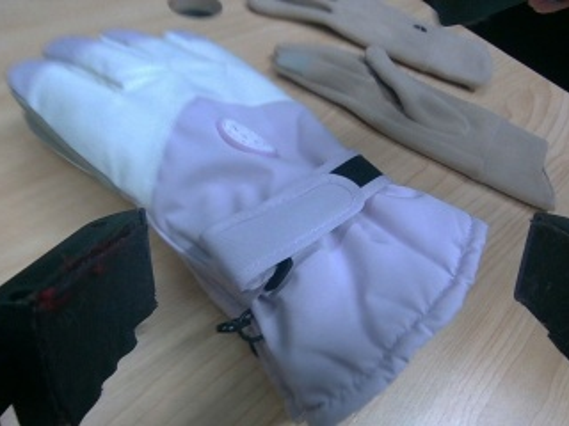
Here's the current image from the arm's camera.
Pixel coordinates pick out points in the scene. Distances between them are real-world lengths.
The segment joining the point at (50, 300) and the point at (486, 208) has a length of 11.0 inches.
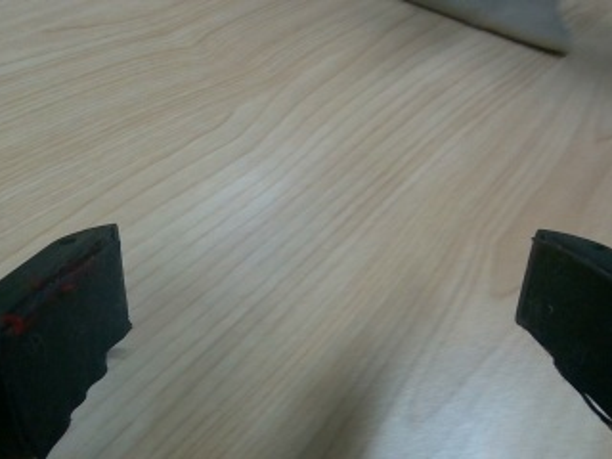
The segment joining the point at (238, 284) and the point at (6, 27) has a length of 6.8 inches.
